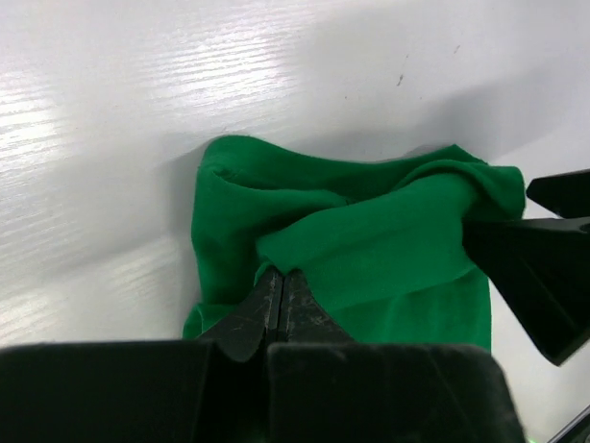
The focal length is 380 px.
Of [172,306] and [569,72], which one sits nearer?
[172,306]

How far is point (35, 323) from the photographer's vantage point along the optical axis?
15.9cm

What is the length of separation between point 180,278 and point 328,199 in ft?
0.27

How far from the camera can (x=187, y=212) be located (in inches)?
6.91

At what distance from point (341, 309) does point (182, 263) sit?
8.0 cm

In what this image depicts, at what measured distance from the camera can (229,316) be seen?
0.09 meters

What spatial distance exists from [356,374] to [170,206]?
15.3cm

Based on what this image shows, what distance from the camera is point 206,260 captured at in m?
0.17

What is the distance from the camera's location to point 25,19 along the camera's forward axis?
0.425ft

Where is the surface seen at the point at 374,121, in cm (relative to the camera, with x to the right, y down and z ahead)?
(4.4, -5.5, 20.8)

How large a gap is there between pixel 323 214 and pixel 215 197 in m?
0.05

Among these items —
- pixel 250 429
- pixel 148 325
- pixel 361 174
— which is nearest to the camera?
pixel 250 429

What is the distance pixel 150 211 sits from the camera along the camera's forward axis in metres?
0.17

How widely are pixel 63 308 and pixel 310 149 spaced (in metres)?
0.14

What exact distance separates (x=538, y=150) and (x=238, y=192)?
0.820ft

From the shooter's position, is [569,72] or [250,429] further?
[569,72]

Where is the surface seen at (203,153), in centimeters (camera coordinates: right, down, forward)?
(-4.1, -3.1, 17.0)

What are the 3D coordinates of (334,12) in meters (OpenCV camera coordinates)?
(0.019, -0.099, 0.179)

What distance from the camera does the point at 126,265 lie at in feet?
0.56

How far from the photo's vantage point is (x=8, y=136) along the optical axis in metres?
0.14

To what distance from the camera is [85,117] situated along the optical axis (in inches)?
5.73

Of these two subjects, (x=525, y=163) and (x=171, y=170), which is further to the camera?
(x=525, y=163)

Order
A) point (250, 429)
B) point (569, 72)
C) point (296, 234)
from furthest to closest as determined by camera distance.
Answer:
point (569, 72)
point (296, 234)
point (250, 429)
